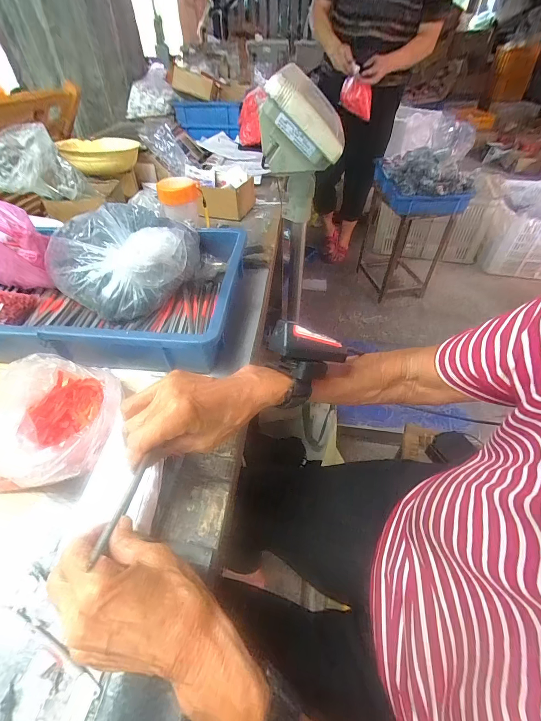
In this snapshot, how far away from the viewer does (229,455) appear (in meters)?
0.35

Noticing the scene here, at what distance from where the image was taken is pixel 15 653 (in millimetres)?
242

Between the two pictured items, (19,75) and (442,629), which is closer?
(442,629)

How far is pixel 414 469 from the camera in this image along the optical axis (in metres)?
0.46

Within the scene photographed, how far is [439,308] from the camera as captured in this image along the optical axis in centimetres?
156.0

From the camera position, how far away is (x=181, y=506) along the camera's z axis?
31.7 cm

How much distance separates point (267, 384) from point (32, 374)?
256 millimetres

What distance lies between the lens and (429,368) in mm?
323

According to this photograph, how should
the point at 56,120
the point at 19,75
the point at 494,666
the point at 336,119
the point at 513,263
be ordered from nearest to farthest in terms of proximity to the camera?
1. the point at 494,666
2. the point at 336,119
3. the point at 56,120
4. the point at 19,75
5. the point at 513,263

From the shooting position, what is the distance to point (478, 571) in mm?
223

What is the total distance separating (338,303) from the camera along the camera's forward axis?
1.56 meters

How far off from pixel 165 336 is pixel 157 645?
11.10 inches

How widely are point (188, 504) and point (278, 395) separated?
0.477ft

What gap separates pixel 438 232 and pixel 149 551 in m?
2.07

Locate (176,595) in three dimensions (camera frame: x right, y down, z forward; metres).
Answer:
(-0.055, 0.138, 0.186)

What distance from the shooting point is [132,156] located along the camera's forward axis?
2.710 feet

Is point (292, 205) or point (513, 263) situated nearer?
point (292, 205)

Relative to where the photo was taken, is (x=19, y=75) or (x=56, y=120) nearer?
(x=56, y=120)

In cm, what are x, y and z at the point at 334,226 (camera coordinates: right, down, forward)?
(41.9, -88.0, 209.6)

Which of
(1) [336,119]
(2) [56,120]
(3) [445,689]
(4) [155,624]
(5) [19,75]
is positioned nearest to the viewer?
(4) [155,624]

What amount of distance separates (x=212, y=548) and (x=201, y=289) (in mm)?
319

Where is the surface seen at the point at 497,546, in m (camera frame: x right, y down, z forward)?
(0.155, 0.127, 0.218)
